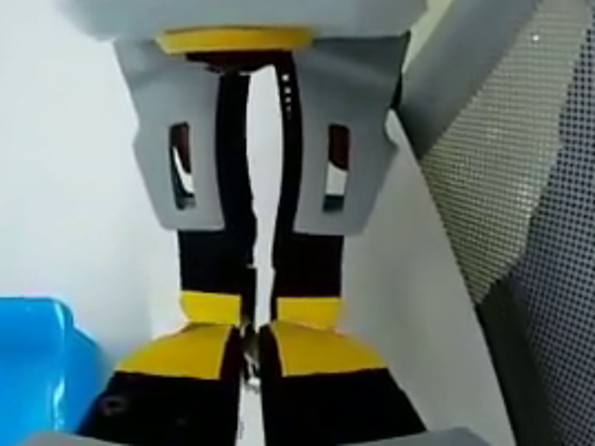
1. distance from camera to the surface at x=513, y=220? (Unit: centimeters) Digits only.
26.2
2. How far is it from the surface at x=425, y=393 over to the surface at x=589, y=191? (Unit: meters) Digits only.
0.132
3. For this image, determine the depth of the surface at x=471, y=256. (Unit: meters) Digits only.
0.291
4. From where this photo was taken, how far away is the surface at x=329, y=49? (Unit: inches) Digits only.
4.7
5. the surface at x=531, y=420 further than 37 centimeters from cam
no
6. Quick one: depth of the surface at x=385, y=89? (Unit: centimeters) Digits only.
12.5
